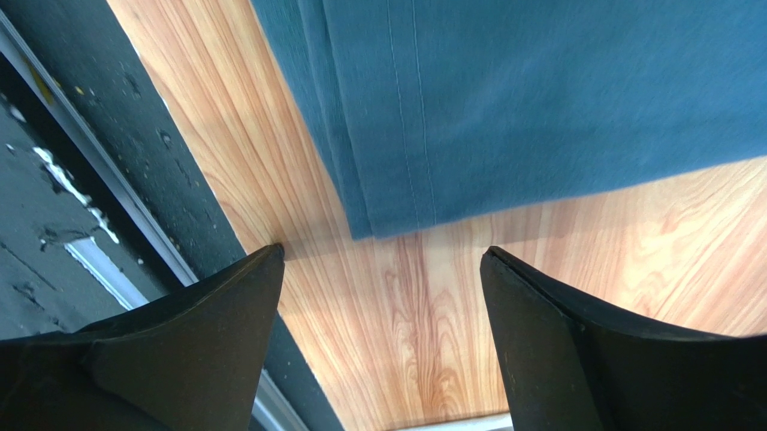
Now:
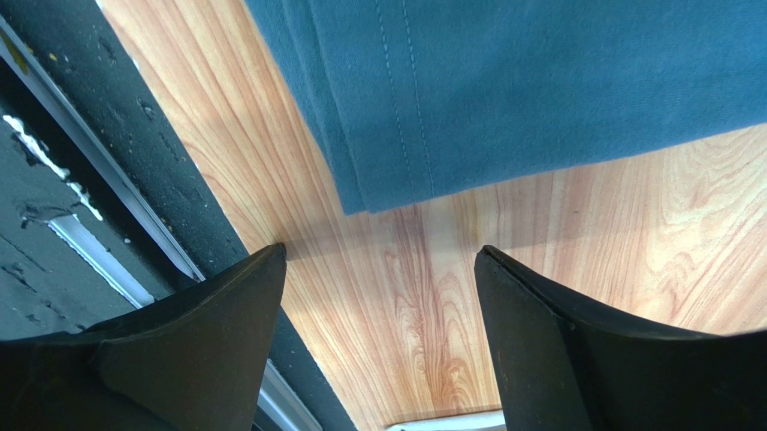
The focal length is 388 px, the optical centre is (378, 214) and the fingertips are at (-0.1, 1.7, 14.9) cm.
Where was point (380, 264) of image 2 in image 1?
[381, 282]
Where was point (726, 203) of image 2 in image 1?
[693, 229]
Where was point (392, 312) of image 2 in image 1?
[389, 327]
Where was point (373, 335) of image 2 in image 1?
[370, 348]
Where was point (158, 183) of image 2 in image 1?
[170, 205]
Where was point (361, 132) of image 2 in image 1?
[372, 168]
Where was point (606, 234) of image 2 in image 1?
[588, 256]
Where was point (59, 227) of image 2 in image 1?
[75, 249]
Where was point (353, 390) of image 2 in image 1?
[347, 399]
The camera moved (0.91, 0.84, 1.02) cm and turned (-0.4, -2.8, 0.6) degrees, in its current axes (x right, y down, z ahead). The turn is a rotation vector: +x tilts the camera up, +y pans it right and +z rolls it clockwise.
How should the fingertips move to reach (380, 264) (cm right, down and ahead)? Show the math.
In image 1: (381, 282)
Lens distortion: small
Without the rotation = (381, 282) rotated by (0.4, 2.8, -0.6) degrees = (401, 279)
Shift in x = 401 - 380 = 21 px
Pixels from centre = 401 - 378 = 23 px
Depth = (focal length * move right - pixels from centre * move ahead) / shift = (388 * 0.91 - 23 * 1.02) / 21 = (353.08 - 23.46) / 21 = 329.62 / 21 = 15.7 cm
Right of the camera = (x - centre x) * depth / focal length = (380 - 378) * 15.7 / 388 = 0.1 cm
Down from the camera = (y - centre y) * depth / focal length = (264 - 214) * 15.7 / 388 = 2.0 cm
From the fingertips = (right, down, depth) - fingertips = (0.1, 2.0, 15.7) - (-0.1, 1.7, 14.9) = (0.2, 0.3, 0.8) cm
Between the fingers? yes
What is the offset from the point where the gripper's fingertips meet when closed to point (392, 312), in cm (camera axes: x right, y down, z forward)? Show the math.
In image 1: (389, 327)
Lens distortion: small
Without the rotation = (389, 327) rotated by (0.4, 2.8, -0.6) degrees = (409, 324)
Shift in x = 409 - 392 = 17 px
Pixels from centre = 409 - 378 = 31 px
Depth = (focal length * move right - pixels from centre * move ahead) / shift = (388 * 0.91 - 31 * 1.02) / 17 = (353.08 - 31.62) / 17 = 321.46 / 17 = 18.9 cm
Right of the camera = (x - centre x) * depth / focal length = (392 - 378) * 18.9 / 388 = 0.7 cm
Down from the camera = (y - centre y) * depth / focal length = (312 - 214) * 18.9 / 388 = 4.8 cm
From the fingertips = (right, down, depth) - fingertips = (0.7, 4.8, 18.9) - (-0.1, 1.7, 14.9) = (0.8, 3.1, 4.0) cm
Between the fingers? no
